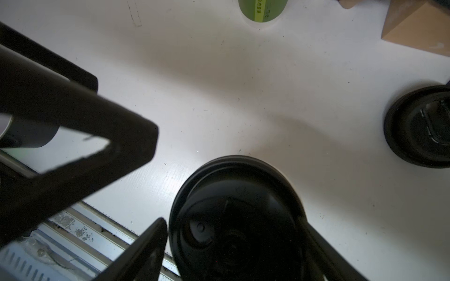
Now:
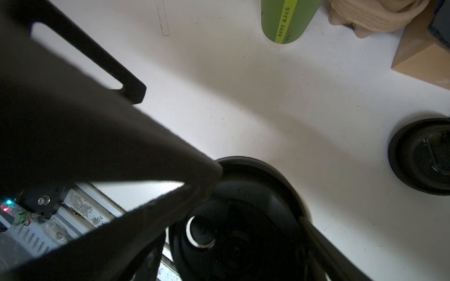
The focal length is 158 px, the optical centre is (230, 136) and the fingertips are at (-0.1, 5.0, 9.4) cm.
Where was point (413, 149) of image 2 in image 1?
[410, 121]
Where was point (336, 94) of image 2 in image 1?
[324, 72]
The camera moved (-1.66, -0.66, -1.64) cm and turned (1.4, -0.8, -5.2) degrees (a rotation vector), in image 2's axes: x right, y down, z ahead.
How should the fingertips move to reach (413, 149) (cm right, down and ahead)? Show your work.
Same point in image 1: (410, 121)
Lens distortion: small
Without the rotation = (410, 121) rotated by (-1.4, 0.8, 5.2) degrees = (415, 141)
Shift in y = 141 - 149 = -8 px, too small to triangulate
Depth by eye ~ 19.1 cm
Right of the camera ~ 22.2 cm
Down from the camera ~ 1.4 cm
From the fingertips = (right, down, depth) - fingertips = (22.2, 1.4, 19.1) - (-0.1, 5.0, 9.4) = (22.3, -3.6, 9.7) cm
Would the fingertips close on that exact spot? no
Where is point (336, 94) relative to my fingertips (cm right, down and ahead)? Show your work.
Same point in image 1: (324, 72)
Lens distortion: small
Without the rotation = (324, 72) rotated by (-1.4, 0.8, 5.2) degrees = (331, 85)
Shift in y = 85 - 94 = -9 px, too small to triangulate
Depth by eye ~ 22.9 cm
Right of the camera ~ 15.3 cm
Down from the camera ~ -5.6 cm
From the fingertips = (right, down, depth) - fingertips = (15.3, -5.6, 22.9) - (-0.1, 5.0, 9.4) = (15.4, -10.6, 13.5) cm
Would the fingertips close on that exact spot? no
